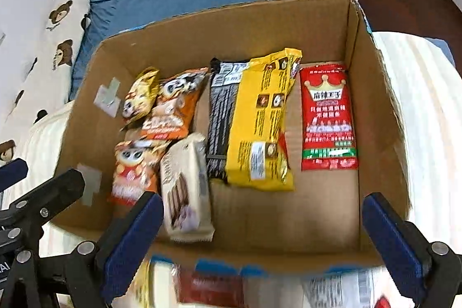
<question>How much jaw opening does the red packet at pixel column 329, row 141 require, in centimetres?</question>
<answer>6.1 cm</answer>
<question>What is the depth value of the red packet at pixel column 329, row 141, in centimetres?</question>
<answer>29.5 cm</answer>
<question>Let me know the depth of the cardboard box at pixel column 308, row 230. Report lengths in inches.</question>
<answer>10.4 in</answer>
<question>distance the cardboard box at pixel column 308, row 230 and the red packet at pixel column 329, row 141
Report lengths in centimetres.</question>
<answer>10.8 cm</answer>
